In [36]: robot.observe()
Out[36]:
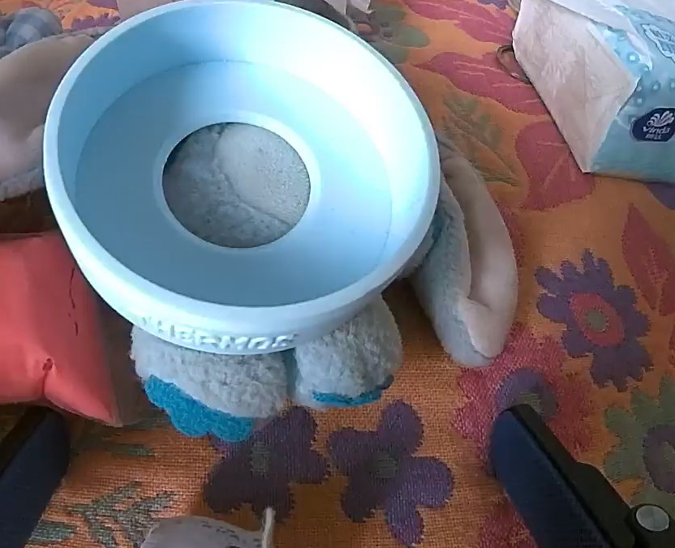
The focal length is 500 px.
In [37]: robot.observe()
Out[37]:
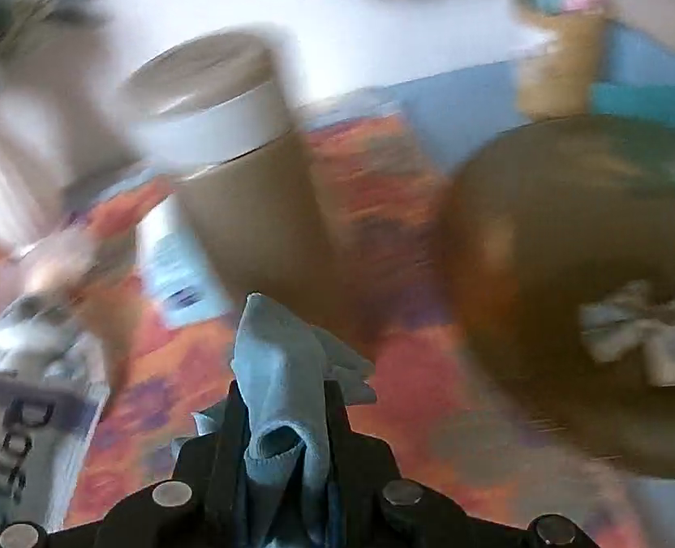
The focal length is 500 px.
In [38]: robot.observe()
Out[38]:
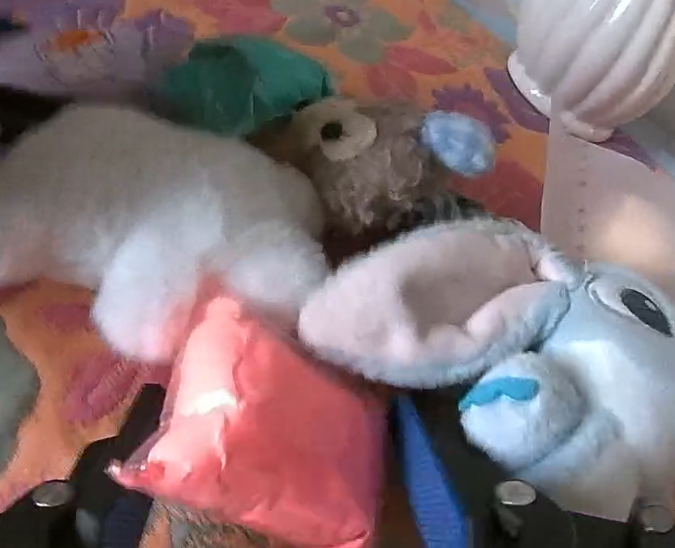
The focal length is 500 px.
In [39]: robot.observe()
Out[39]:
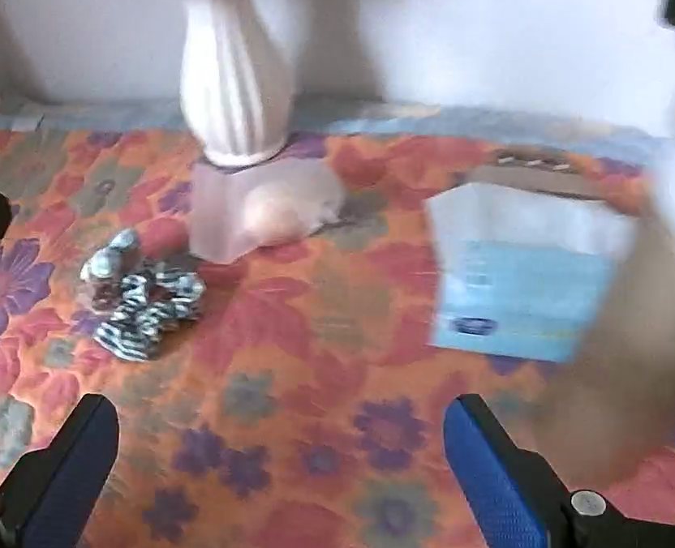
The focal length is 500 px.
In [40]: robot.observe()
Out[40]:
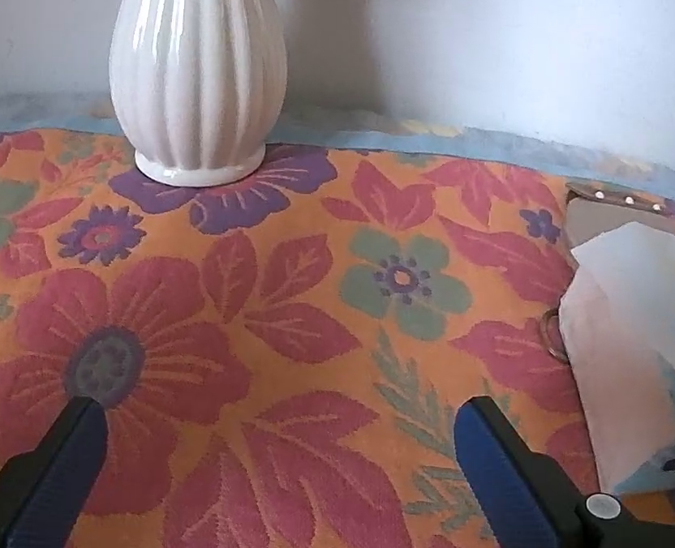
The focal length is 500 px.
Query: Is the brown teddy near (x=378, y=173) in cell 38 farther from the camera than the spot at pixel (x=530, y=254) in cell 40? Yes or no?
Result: no
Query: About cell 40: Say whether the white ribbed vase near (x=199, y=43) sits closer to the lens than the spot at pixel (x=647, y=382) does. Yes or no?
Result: no
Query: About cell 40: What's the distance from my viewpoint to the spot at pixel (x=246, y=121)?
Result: ~0.227 metres
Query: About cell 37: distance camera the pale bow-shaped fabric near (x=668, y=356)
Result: ~0.253 metres
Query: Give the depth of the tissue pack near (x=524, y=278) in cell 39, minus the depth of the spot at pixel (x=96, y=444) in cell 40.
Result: 0.155 metres
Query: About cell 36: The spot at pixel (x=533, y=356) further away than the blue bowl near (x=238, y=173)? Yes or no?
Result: yes
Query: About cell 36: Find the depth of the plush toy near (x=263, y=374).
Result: ~0.084 metres
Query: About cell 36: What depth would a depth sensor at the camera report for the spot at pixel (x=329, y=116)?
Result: ~0.099 metres
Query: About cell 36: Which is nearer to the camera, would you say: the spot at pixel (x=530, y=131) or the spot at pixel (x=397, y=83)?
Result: the spot at pixel (x=397, y=83)
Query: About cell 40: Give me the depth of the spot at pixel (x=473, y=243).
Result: ~0.243 metres
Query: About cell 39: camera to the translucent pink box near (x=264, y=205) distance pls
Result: ~0.330 metres
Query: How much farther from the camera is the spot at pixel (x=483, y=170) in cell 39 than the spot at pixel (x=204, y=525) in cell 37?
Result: 0.290 metres
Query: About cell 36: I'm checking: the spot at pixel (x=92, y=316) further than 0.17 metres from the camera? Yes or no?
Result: no
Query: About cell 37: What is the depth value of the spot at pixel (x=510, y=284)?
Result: ~0.308 metres
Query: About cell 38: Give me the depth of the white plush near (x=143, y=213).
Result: ~0.102 metres
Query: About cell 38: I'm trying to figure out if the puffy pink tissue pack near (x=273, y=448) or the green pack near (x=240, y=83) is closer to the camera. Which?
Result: the puffy pink tissue pack
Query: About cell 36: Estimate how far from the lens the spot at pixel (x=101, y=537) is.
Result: ~0.089 metres
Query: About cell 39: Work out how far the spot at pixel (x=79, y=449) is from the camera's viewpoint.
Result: ~0.087 metres
